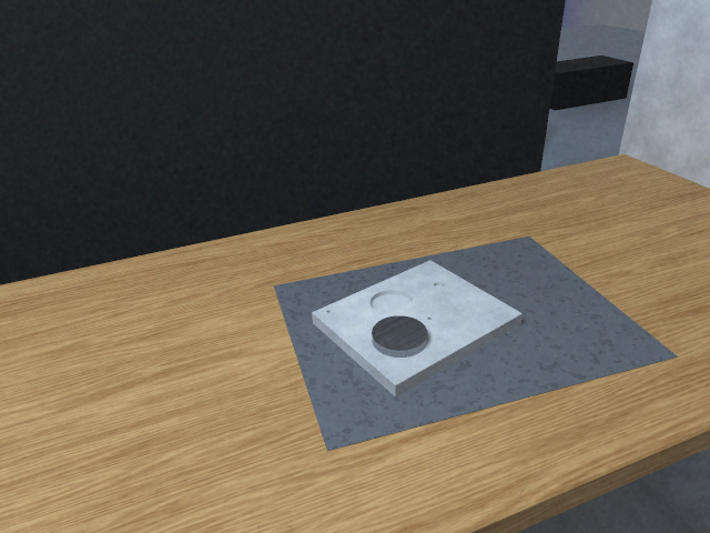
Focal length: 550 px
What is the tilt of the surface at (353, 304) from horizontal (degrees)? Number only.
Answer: 0
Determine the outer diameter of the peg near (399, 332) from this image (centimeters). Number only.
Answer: 5
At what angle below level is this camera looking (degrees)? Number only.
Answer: 31
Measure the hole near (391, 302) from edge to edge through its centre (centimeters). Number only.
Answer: 5
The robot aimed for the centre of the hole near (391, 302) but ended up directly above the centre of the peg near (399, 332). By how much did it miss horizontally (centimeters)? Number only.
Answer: 6
